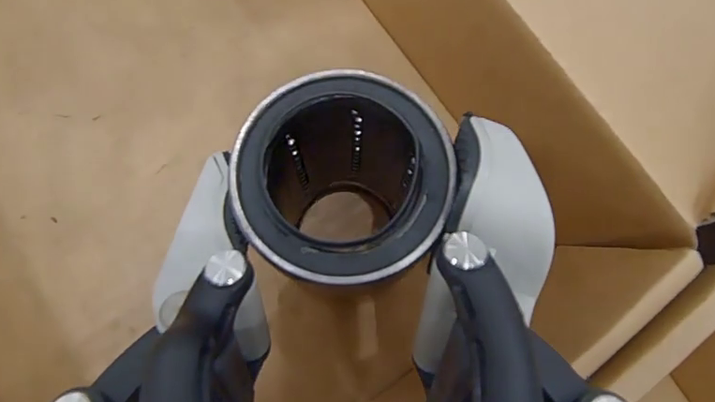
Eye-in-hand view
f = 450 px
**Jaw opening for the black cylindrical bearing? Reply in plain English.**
The black cylindrical bearing: about 5.2 centimetres.

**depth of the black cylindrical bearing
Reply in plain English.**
Maybe 9.8 centimetres.

